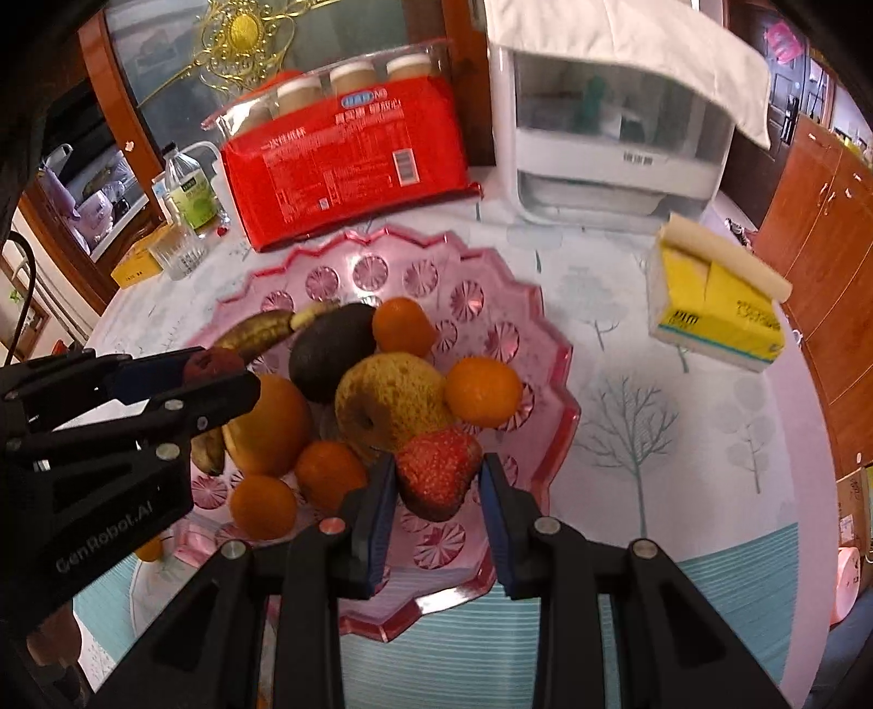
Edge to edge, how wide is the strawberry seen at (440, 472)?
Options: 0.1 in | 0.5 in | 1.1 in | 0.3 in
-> 1.1 in
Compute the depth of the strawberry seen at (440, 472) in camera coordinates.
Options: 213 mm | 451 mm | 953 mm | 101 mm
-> 101 mm
